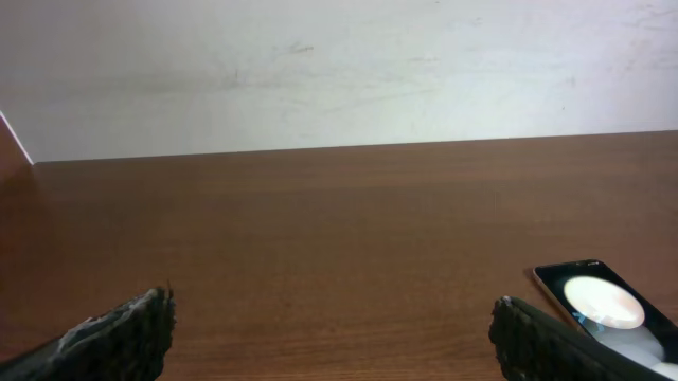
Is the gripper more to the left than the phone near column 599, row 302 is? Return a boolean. true
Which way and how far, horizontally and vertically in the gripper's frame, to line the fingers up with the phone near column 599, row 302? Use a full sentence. The alignment correction needed for the phone near column 599, row 302 in the gripper's frame is 22.3cm right and 14.2cm down.
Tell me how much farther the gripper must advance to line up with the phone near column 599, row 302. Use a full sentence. The forward distance from the fingertips along the gripper's pointing direction to the phone near column 599, row 302 is 15.0cm.
